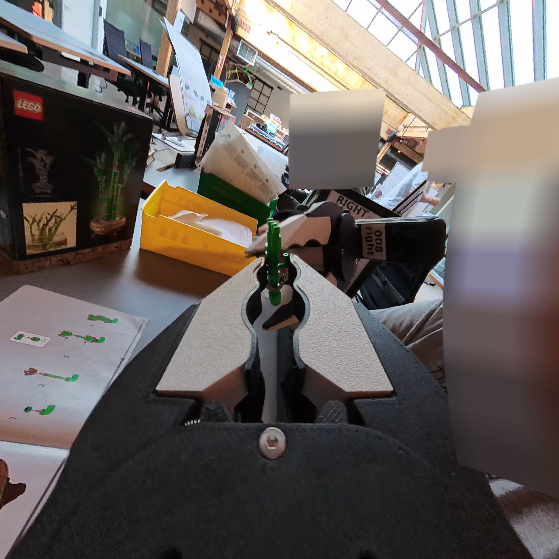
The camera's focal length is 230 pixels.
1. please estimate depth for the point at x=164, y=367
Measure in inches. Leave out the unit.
2.8
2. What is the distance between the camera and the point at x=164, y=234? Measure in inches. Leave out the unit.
20.3
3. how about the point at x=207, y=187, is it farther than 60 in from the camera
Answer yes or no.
No.
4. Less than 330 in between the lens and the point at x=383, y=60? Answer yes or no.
Yes.
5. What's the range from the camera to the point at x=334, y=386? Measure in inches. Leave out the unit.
2.6
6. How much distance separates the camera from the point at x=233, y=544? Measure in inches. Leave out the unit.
1.5
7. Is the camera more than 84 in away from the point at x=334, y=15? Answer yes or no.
Yes.
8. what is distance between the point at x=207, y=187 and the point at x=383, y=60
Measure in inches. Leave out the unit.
245.9
